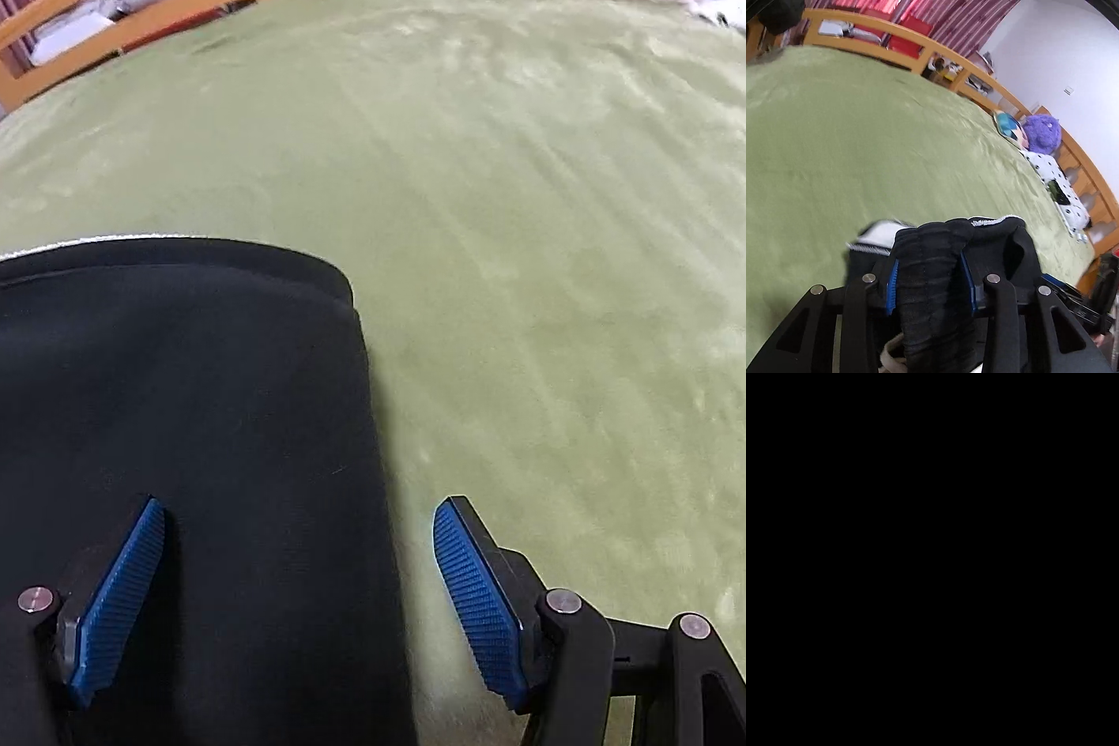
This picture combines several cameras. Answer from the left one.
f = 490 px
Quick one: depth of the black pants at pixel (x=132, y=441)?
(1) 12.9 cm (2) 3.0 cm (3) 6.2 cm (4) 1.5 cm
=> 1
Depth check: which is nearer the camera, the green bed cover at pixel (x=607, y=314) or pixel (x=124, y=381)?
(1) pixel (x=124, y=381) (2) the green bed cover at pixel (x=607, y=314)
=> 1
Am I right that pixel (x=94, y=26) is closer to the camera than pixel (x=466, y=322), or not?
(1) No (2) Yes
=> 1
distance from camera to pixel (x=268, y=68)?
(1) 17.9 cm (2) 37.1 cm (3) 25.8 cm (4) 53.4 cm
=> 4
